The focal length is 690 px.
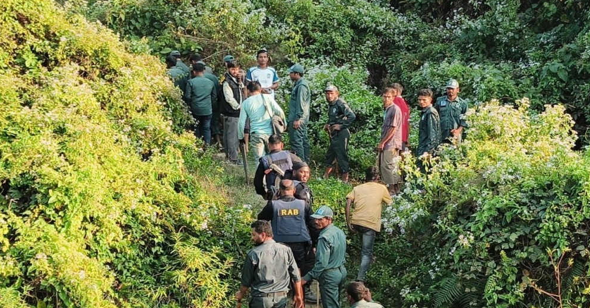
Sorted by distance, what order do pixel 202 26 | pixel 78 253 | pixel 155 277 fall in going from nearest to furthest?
1. pixel 78 253
2. pixel 155 277
3. pixel 202 26

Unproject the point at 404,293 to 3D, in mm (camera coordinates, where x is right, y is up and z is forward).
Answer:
(1316, -1672, 8195)

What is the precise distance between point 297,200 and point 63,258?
282 cm

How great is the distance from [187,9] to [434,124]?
7.55m

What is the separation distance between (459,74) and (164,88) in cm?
607

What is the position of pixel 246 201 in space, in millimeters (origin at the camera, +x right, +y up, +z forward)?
(-757, -740, 10665)

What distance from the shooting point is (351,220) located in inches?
350

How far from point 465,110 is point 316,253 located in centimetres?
409

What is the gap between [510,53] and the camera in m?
15.1

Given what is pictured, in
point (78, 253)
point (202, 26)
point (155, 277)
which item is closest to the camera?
point (78, 253)

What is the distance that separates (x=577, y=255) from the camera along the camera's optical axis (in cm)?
717

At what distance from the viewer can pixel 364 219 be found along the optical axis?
8.76 meters

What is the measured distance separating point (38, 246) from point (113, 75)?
432 cm

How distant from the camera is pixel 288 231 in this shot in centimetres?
835

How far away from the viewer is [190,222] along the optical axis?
8996 millimetres

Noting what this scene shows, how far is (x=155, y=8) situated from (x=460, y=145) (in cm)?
945

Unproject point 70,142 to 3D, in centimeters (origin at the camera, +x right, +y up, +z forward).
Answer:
(-257, 13, 795)

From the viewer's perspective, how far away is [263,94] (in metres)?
11.1

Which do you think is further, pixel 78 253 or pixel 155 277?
pixel 155 277

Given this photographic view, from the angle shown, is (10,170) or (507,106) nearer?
(10,170)

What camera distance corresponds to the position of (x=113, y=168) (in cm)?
835

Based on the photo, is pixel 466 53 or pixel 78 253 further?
pixel 466 53

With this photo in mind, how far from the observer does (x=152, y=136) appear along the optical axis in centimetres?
999
